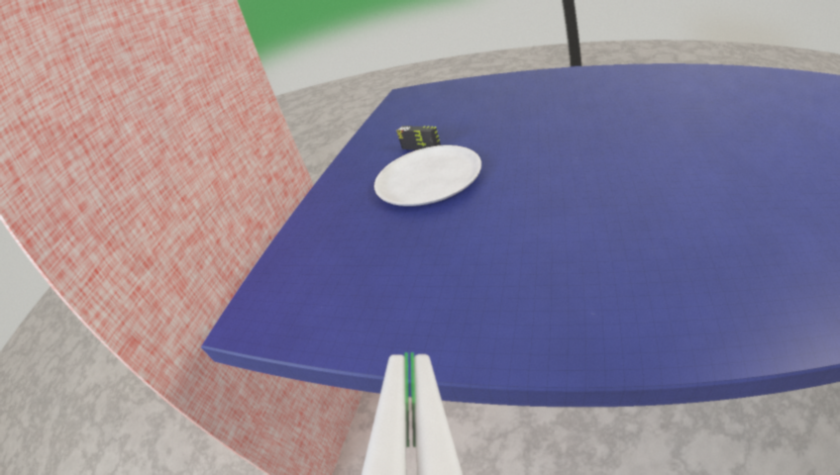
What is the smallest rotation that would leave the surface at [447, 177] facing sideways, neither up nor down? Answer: 90 degrees.
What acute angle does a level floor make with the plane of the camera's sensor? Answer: 53 degrees.
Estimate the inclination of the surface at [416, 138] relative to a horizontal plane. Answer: 90 degrees.
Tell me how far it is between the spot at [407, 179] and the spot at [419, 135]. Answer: 84 mm.
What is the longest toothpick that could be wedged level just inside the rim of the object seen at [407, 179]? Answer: 131 mm.
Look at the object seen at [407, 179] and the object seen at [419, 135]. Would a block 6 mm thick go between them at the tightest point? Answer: No.
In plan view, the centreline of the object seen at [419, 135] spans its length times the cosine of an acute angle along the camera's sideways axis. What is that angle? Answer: 33 degrees.
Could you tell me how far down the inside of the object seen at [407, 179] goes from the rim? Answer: 8 mm.
